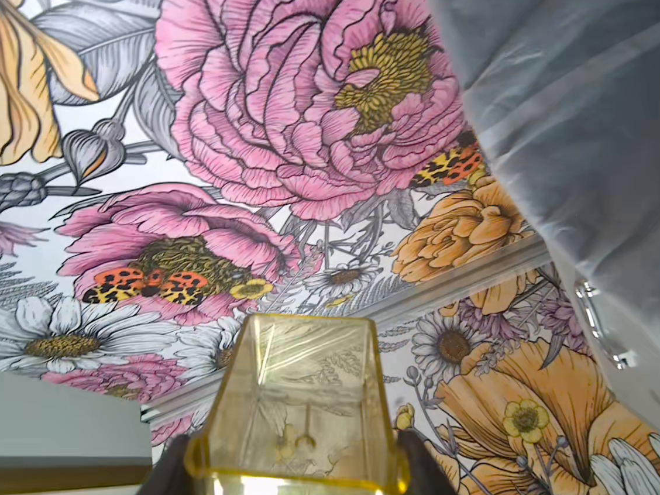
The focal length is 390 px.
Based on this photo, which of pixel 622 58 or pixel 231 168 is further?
pixel 231 168

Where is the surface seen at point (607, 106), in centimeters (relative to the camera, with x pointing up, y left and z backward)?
(6.6, -13.7, -20.7)

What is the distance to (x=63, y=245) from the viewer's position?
15.07 inches

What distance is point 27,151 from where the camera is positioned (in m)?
0.287

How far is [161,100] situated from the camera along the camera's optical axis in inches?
11.26

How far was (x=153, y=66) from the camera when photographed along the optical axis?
264 mm

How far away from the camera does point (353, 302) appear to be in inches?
28.07

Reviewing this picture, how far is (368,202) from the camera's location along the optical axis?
0.475m

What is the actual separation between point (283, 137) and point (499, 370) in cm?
52.8

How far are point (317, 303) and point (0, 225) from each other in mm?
454

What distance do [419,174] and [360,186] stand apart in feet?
0.235

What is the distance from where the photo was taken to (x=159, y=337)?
608 millimetres

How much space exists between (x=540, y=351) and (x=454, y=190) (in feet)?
1.059

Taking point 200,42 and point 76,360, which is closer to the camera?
point 200,42

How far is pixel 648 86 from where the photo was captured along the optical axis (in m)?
0.202

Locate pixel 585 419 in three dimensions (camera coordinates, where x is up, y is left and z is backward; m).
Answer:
(-0.231, -0.368, -0.625)

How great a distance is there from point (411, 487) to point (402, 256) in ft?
1.802

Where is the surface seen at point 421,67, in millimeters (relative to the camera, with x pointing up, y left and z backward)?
(144, -76, -337)

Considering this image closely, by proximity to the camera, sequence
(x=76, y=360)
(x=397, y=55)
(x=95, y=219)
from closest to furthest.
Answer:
(x=397, y=55) → (x=95, y=219) → (x=76, y=360)

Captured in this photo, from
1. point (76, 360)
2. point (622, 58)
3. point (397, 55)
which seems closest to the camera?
point (622, 58)

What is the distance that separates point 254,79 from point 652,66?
0.783ft

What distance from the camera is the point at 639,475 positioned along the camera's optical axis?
1.930 ft

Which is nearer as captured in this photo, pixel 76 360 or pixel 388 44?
pixel 388 44
